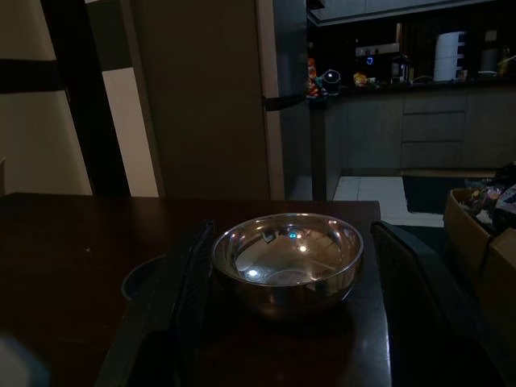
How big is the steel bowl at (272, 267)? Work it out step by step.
Physical span: about 14.5 cm
Opposite edges: (216, 272), (360, 261)
Span in pixels = sqrt((360 - 216)^2 + (272 - 261)^2) = 144 px
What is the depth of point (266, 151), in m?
1.09
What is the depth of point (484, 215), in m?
1.18
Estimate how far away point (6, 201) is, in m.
0.92
